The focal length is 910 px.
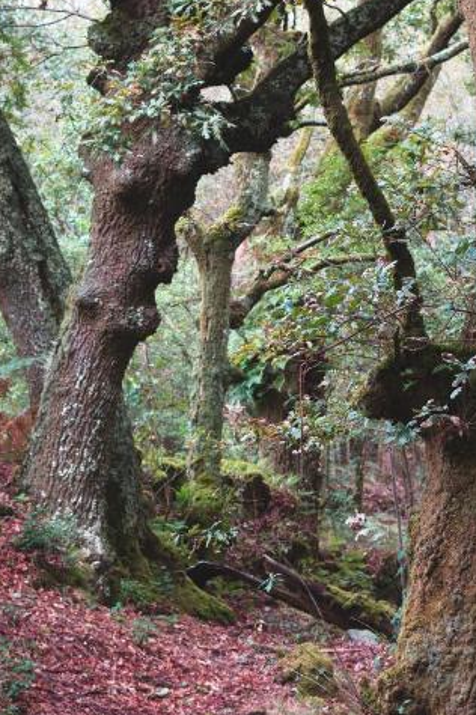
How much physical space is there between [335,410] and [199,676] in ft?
10.2

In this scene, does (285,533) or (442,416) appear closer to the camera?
(442,416)

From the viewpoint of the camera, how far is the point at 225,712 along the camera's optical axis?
24.2 ft

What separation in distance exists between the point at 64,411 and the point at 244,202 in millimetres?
4913

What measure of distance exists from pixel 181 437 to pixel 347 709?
985 cm

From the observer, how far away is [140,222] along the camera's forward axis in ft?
29.3

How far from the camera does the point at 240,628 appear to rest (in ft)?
32.5

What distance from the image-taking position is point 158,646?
8.31 meters

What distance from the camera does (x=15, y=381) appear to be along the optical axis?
12.2 meters

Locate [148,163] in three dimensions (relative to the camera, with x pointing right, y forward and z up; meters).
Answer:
(-0.85, 8.69, 1.85)

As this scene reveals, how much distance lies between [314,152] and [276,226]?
5.24 metres

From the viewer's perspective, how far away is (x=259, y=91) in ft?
28.9

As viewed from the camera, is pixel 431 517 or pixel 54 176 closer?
pixel 431 517

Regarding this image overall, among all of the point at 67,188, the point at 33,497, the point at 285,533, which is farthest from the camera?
the point at 67,188

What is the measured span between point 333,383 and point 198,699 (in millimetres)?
2940

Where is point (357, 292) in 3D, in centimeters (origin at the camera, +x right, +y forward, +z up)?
(61, 456, 33)

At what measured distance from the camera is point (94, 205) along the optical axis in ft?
30.2

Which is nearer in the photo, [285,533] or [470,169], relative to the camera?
[470,169]

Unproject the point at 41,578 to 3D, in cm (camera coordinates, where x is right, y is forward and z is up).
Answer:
(-173, 820, -196)

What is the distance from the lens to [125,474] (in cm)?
977

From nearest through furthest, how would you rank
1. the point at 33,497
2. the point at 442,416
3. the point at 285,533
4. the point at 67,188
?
the point at 442,416
the point at 33,497
the point at 285,533
the point at 67,188

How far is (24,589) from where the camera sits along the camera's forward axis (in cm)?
788

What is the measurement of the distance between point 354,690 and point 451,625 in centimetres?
228
